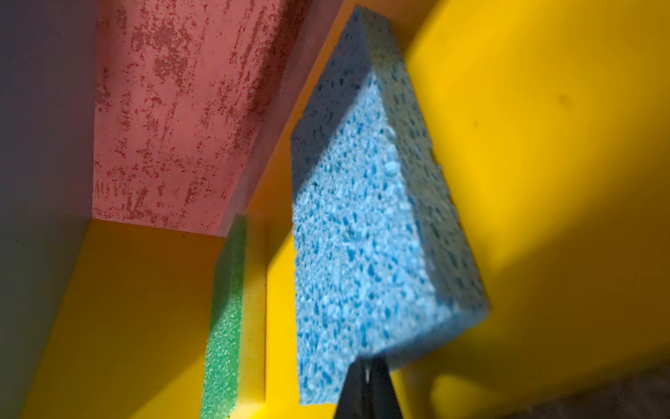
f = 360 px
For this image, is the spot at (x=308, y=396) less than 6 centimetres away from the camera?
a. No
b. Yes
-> a. No
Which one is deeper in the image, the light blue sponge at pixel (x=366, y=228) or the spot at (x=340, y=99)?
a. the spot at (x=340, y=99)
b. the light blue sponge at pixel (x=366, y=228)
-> a. the spot at (x=340, y=99)
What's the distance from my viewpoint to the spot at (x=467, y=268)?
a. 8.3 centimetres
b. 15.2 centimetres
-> a. 8.3 centimetres
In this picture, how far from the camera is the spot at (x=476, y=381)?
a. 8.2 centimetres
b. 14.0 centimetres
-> a. 8.2 centimetres
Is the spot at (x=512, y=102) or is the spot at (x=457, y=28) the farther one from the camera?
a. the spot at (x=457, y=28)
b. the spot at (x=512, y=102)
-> a. the spot at (x=457, y=28)
